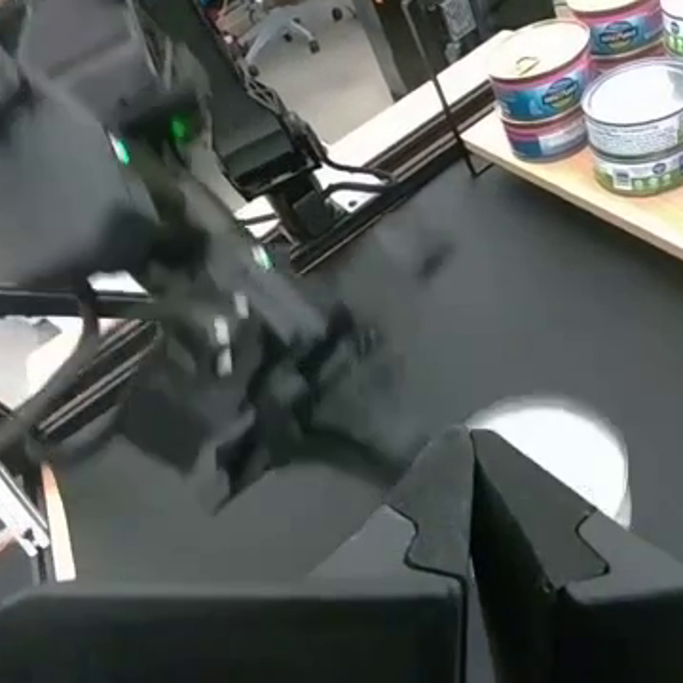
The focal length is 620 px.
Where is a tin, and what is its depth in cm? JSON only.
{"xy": [646, 110], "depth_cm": 41.7}
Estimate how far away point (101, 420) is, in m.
0.59
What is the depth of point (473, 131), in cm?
60.3
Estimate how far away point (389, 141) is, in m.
0.71
